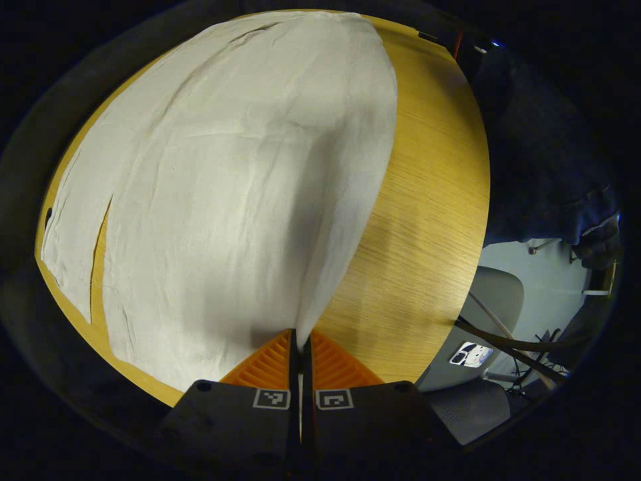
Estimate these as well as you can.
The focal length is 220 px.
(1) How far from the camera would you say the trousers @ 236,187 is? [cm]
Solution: 13.3
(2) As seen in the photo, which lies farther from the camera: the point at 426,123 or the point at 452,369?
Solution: point at 452,369
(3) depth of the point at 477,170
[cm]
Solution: 13.5
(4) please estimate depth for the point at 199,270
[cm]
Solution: 13.0
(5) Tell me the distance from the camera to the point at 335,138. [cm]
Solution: 13.3
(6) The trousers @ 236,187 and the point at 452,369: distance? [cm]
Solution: 60.3
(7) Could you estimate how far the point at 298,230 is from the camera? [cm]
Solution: 13.1
